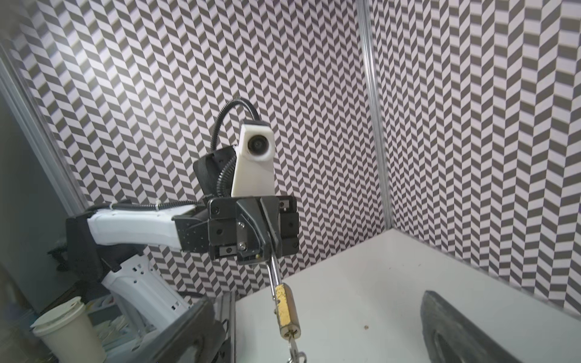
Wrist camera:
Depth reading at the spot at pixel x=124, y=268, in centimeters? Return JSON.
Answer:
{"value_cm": 38.5}
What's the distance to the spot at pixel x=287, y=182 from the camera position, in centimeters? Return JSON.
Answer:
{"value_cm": 78.9}
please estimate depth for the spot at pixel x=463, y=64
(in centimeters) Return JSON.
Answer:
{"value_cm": 50.7}
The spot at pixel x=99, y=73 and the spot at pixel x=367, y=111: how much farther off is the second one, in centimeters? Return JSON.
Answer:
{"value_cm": 30.7}
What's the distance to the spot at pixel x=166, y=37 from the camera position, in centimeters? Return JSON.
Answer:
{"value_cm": 59.0}
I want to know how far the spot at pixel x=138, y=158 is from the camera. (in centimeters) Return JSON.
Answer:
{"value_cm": 61.3}
